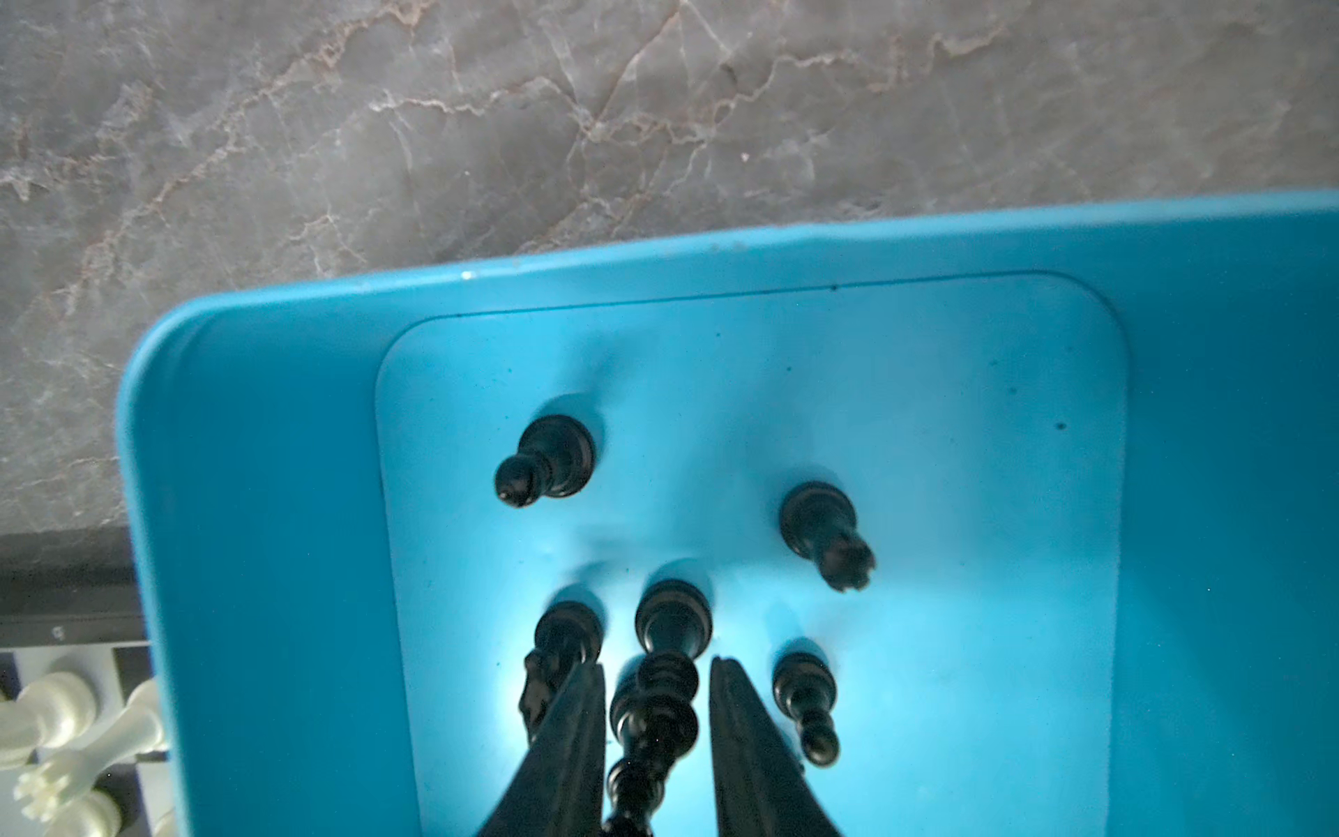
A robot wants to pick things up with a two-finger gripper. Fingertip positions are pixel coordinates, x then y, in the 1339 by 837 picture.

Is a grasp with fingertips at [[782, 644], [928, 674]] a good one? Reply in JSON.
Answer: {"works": false, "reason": "slips"}

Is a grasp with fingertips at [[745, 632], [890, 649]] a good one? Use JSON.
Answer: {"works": false, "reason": "slips"}

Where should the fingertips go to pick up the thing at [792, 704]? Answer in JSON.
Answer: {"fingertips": [[695, 702], [927, 687]]}

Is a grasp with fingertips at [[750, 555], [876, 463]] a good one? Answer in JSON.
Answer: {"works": true}

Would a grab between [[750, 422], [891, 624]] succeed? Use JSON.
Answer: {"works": true}

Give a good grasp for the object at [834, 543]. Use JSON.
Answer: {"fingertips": [[755, 568], [883, 469]]}

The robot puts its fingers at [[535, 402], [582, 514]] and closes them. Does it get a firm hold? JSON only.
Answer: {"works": true}

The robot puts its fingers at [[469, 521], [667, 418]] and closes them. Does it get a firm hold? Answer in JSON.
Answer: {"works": true}

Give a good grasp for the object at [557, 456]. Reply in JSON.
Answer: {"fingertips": [[484, 501], [634, 409]]}

